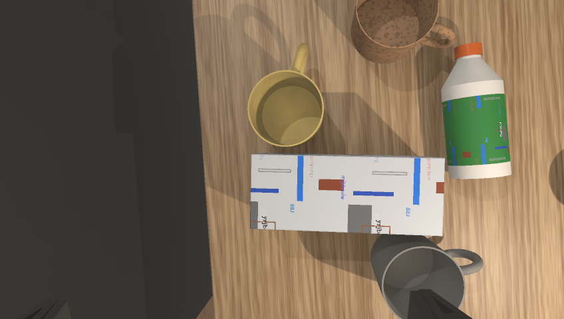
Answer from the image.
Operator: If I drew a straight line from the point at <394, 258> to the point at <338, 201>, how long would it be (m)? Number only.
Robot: 0.082
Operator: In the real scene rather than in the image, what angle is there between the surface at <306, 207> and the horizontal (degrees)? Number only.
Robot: 0
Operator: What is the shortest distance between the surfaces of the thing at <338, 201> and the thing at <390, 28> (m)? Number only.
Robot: 0.115
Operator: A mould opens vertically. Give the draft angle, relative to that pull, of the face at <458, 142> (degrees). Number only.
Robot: 36
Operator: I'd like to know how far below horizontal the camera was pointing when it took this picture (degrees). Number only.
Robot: 84
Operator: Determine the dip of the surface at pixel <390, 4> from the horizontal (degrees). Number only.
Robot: 0
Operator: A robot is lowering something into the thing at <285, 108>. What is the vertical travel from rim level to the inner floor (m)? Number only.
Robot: 0.092
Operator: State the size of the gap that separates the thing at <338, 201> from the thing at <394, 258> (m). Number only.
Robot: 0.012
